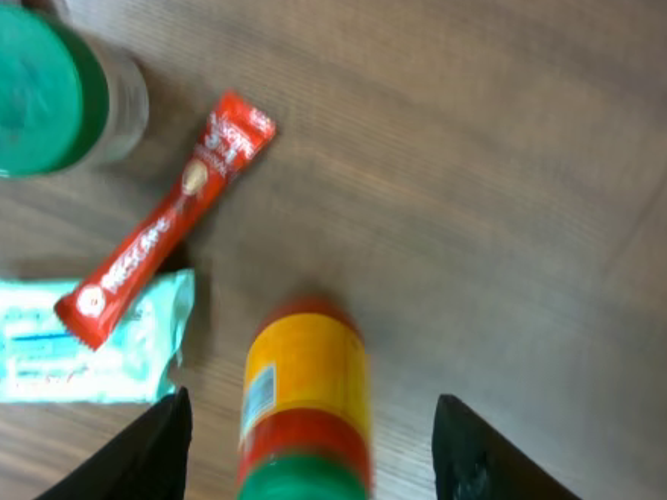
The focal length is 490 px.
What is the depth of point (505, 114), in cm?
27.4
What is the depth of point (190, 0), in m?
0.260
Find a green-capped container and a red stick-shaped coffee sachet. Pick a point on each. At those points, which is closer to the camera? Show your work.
Green-capped container: pixel (31, 93), depth: about 18.8 cm
Red stick-shaped coffee sachet: pixel (240, 131), depth: about 26.7 cm
Depths: 18.8 < 26.7
Answer: green-capped container
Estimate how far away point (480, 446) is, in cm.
7.1
